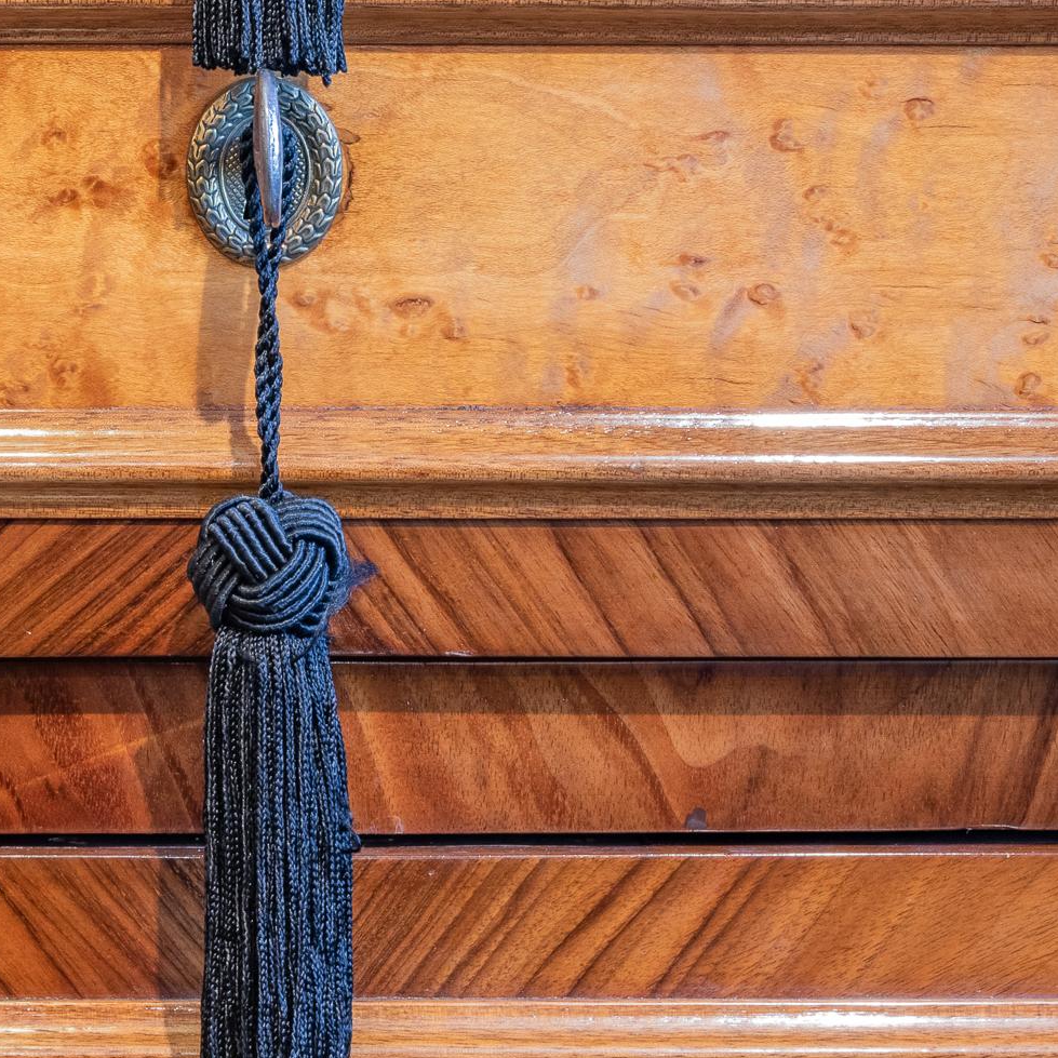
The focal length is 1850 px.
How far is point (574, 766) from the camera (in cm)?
39.9
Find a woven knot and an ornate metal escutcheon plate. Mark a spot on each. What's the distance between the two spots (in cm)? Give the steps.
Woven knot: at (272, 565), depth ≈ 36.0 cm
Ornate metal escutcheon plate: at (233, 163), depth ≈ 38.9 cm
Gap in the image plane ≈ 8.3 cm
Depth gap = 38.9 - 36.0 = 2.9 cm
Total distance = sqrt(gap in the image plane^2 + depth gap^2) = sqrt(8.3^2 + 2.9^2) = 8.8 cm
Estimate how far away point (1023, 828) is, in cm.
40.1
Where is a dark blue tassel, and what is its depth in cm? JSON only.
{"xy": [272, 784], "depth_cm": 36.6}
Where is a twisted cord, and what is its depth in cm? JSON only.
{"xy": [269, 324], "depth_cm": 37.5}
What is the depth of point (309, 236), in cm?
38.7
